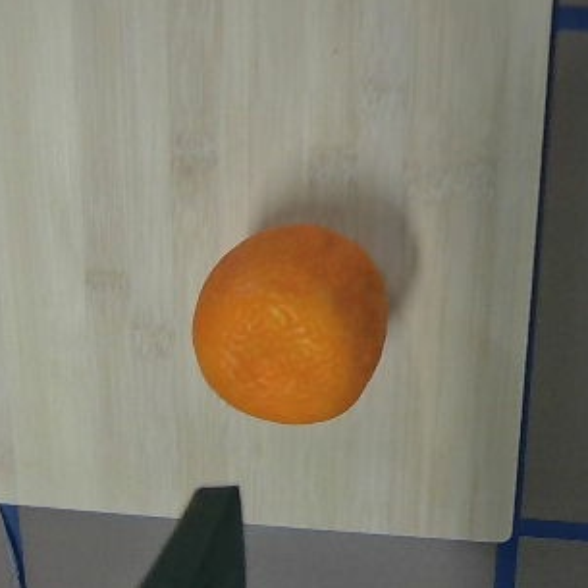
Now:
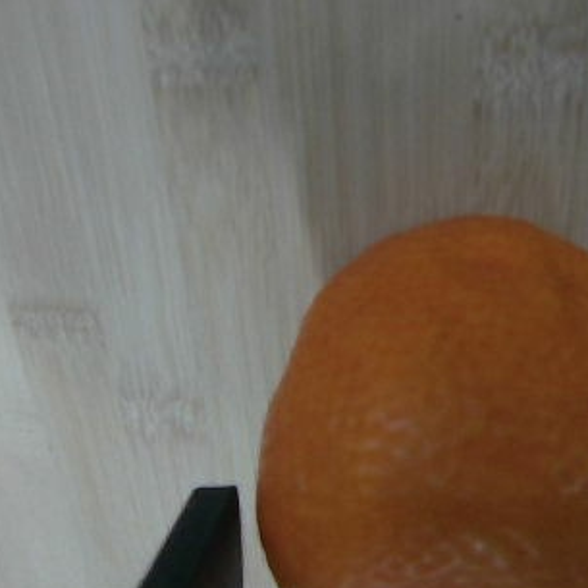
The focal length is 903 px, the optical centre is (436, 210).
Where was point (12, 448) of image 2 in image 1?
[69, 361]
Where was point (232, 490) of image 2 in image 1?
on the gripper
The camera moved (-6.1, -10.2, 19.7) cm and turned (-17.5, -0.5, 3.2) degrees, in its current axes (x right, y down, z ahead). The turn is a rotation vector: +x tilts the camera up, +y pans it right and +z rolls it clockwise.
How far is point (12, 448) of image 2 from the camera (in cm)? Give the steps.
In image 1: (69, 361)
Lens distortion: small
Without the rotation = (69, 361) rotated by (17.5, 0.5, -3.2) degrees = (82, 103)
Disparity in y = 103 - 448 = -345 px
Pixels from centre = 103 - 210 = -107 px
Depth = (focal length * move down - pixels from centre * move ahead) / disparity = (903 * (-10.2) - (-107) * 19.7) / (-345) = (-9210.6 - (-2107.9)) / (-345) = -7102.7 / (-345) = 20.6 cm
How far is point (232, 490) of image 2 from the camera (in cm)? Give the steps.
In image 1: it moves with the camera, so can't triangulate
Depth by eye: about 13.8 cm
